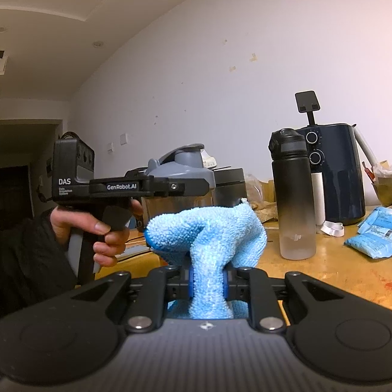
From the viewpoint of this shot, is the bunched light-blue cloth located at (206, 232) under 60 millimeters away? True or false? False.
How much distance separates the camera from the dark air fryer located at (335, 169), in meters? Approximately 0.529 meters.
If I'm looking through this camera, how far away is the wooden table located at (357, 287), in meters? Approximately 0.228 meters.
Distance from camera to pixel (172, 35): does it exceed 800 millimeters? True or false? True.
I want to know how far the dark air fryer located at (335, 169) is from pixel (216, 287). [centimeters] ~58.6 centimeters
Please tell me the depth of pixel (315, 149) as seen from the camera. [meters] I'd estimate 0.545 meters.
